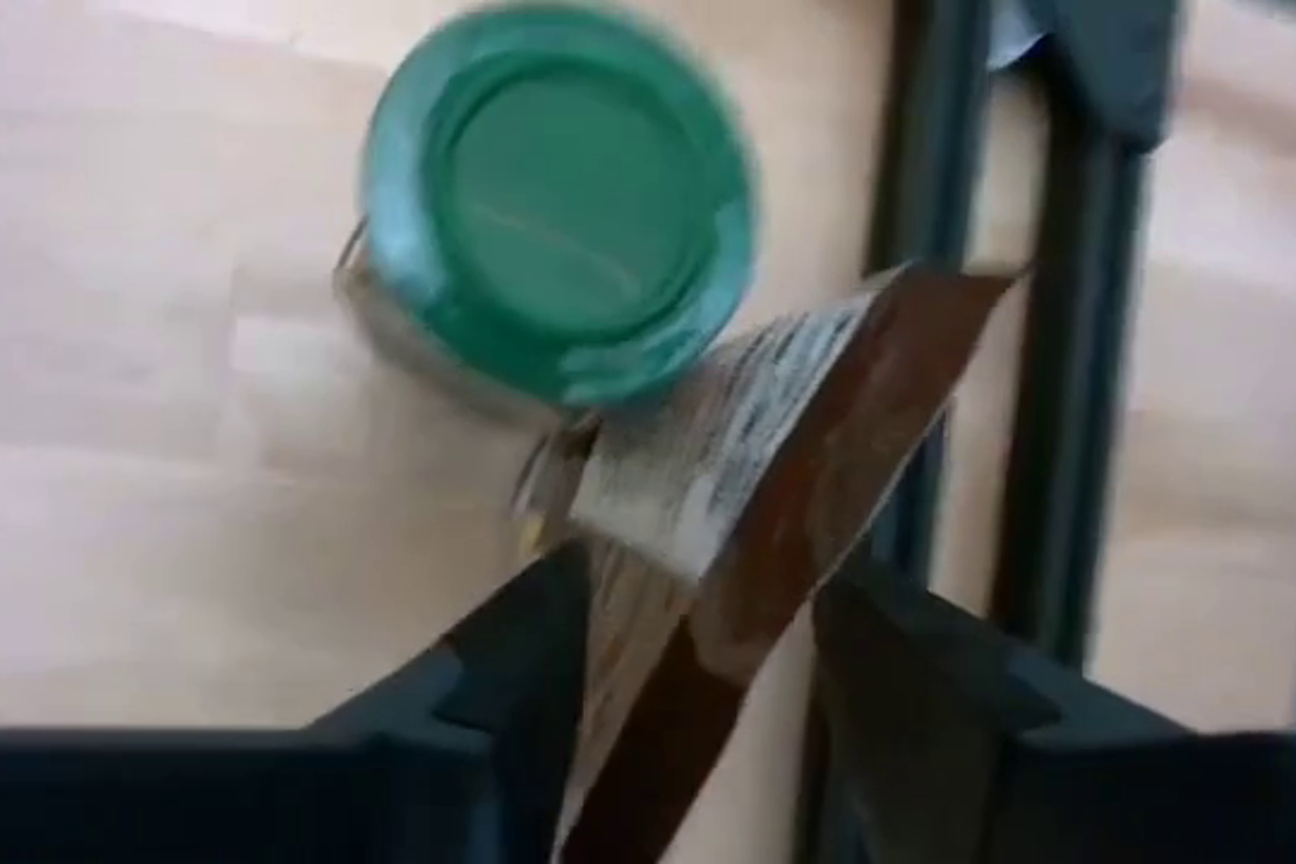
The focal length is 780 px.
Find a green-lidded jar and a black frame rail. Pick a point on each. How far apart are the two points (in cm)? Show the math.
Green-lidded jar: at (543, 265), depth: about 8.6 cm
Black frame rail: at (1098, 58), depth: about 20.6 cm
Offset across the image: about 15.8 cm
Depth offset = 20.6 - 8.6 = 12.0 cm
Distance = sqrt(offset across the image^2 + depth offset^2) = sqrt(15.8^2 + 12.0^2) = 19.8 cm
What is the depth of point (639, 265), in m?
0.087
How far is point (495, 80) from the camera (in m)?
0.083
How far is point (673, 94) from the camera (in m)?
0.088
